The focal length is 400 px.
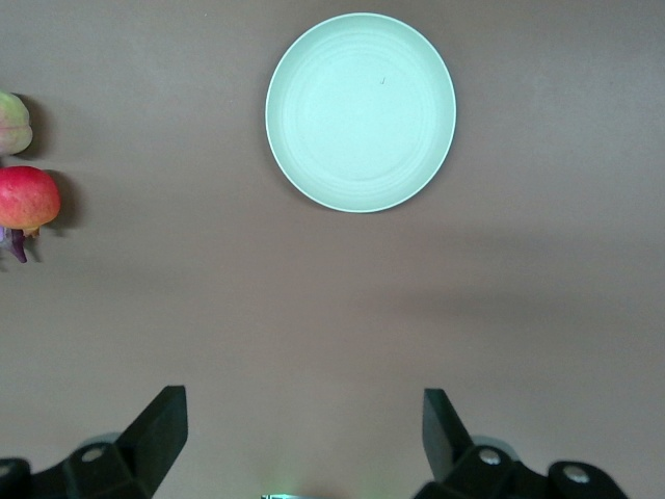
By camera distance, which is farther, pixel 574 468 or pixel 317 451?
pixel 317 451

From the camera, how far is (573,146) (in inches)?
19.71

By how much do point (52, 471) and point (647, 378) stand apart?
73.0 centimetres

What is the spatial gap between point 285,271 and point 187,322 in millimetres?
166

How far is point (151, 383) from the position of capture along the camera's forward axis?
24.09 inches

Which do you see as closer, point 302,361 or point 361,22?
point 361,22

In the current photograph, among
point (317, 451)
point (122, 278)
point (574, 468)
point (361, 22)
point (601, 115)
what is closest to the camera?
point (574, 468)

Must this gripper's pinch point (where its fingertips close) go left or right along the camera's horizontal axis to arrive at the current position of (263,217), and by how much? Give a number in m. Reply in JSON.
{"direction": "left", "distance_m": 0.085}

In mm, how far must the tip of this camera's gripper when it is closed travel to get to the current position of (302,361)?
444

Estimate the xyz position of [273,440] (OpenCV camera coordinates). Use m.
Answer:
(-0.097, 0.300, 0.635)

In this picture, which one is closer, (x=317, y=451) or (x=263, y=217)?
(x=263, y=217)

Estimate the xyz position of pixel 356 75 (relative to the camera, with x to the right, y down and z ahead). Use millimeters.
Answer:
(26, -211, 481)

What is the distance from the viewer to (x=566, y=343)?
0.574m

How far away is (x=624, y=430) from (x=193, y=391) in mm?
664

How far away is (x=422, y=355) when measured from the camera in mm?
585

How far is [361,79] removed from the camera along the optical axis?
48.3 cm

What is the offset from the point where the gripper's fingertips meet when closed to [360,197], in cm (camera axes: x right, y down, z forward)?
(4.2, -12.9, 35.0)

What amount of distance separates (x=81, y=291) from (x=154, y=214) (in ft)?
0.542

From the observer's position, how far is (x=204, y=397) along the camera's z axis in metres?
0.616

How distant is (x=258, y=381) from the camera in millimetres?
605

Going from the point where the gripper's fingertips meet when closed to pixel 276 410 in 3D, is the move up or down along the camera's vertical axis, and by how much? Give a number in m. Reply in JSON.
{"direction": "down", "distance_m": 0.186}

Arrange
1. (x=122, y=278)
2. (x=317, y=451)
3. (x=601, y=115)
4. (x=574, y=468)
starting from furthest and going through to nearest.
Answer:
(x=317, y=451) → (x=122, y=278) → (x=601, y=115) → (x=574, y=468)

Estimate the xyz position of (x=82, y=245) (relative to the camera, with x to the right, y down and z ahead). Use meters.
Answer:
(-0.351, -0.007, 0.554)

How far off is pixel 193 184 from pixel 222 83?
132 millimetres

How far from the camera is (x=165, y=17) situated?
47.1 centimetres

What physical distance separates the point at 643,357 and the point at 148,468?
68.5 cm

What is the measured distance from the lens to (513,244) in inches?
21.12
